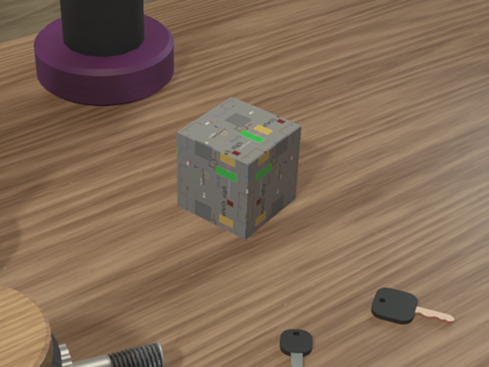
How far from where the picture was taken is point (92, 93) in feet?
2.605

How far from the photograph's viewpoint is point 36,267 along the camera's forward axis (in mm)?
639

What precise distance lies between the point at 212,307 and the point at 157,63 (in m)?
0.268

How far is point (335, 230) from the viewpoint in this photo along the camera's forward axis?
0.681 meters

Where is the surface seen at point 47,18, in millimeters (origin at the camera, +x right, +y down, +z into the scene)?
(-242, -203, 1189)

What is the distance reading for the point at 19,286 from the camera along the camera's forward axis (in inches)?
24.53

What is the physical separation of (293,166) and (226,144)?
0.061 meters

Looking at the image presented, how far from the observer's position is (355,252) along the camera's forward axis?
662 millimetres

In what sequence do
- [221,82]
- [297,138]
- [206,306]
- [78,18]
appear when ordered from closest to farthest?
[206,306] → [297,138] → [78,18] → [221,82]

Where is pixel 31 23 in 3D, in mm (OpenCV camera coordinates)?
(-260, -195, 1178)

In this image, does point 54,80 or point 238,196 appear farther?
point 54,80

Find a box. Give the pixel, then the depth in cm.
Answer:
(238, 166), 63.8 cm

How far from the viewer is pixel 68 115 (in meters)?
0.793

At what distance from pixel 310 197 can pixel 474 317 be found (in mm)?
157

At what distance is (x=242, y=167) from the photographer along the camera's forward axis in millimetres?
635

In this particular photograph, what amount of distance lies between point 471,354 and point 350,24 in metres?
0.442

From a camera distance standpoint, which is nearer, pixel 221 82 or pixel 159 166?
pixel 159 166

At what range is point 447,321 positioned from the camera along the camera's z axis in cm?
60.6
